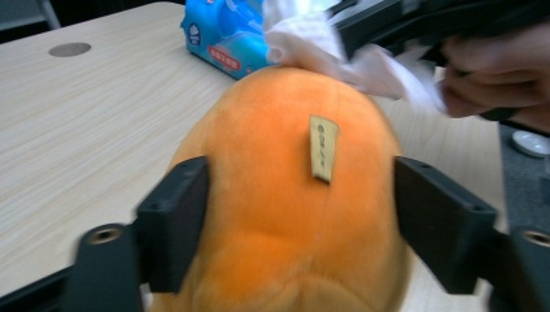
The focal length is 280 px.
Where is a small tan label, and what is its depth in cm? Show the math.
Position in the image: (322, 148)
Opposite edges: (324, 118), (324, 181)
Span in pixels = 181 - 118 = 63 px
Real span ≈ 2.0 cm
Depth = focal length × real span / span in pixels = 280 × 2.0 / 63 = 8.9 cm
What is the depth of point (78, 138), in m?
0.247
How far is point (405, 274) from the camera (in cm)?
8.9
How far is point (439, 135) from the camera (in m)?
0.277
